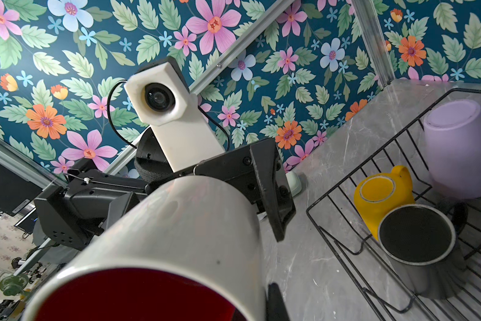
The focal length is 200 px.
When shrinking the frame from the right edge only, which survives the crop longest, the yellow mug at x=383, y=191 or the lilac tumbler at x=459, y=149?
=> the yellow mug
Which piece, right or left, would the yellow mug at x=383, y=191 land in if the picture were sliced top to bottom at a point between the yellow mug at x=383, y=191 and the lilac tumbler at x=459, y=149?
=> left
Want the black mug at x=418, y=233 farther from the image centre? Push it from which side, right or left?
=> left
